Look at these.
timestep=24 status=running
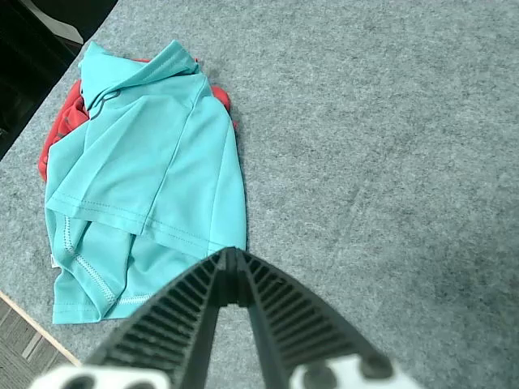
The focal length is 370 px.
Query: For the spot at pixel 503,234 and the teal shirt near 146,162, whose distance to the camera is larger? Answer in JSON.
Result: {"result": "teal shirt near 146,162"}
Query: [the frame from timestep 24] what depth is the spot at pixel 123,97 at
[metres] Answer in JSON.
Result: {"result_m": 0.330}
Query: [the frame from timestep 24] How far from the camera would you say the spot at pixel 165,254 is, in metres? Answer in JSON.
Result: {"result_m": 0.323}
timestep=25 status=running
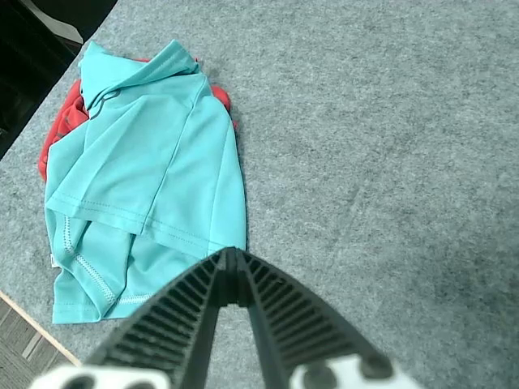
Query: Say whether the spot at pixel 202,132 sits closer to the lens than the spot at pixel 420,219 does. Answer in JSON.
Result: {"result": false}
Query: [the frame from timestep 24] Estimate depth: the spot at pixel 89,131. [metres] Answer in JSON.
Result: {"result_m": 0.316}
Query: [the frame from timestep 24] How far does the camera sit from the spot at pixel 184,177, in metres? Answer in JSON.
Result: {"result_m": 0.329}
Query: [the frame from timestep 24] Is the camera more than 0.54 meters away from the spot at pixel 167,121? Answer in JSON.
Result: {"result": false}
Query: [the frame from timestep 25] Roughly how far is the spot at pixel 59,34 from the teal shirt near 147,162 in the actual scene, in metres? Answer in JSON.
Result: {"result_m": 0.834}
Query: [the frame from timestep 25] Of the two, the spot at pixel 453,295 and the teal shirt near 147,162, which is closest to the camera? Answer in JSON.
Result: {"result": "spot at pixel 453,295"}
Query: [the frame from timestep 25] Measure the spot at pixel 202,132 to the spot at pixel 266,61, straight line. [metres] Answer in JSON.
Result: {"result_m": 0.107}
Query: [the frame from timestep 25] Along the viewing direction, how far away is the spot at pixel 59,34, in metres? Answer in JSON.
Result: {"result_m": 0.939}
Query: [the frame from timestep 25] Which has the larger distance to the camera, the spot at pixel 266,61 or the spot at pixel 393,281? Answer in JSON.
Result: {"result": "spot at pixel 266,61"}
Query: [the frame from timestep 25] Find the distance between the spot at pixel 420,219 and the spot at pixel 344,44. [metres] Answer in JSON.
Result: {"result_m": 0.186}
